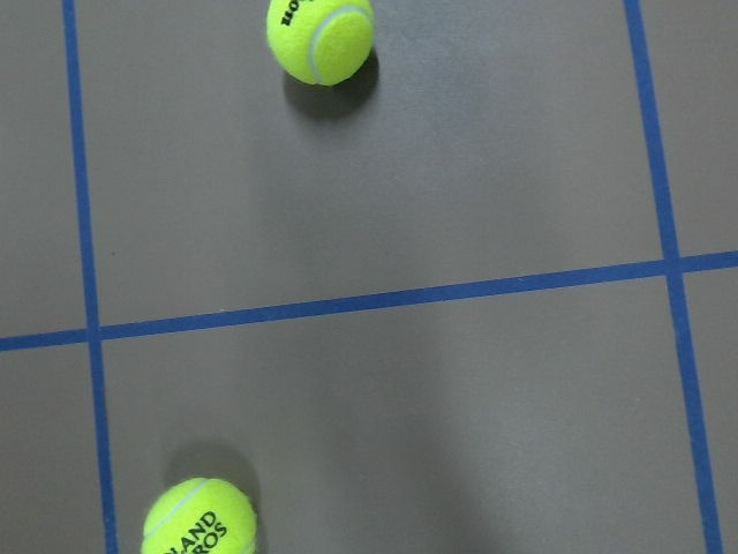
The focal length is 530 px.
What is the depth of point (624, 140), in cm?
34.9
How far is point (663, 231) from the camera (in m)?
0.344
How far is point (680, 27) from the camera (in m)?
0.347
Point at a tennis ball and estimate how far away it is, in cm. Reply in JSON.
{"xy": [318, 39], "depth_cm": 31.8}
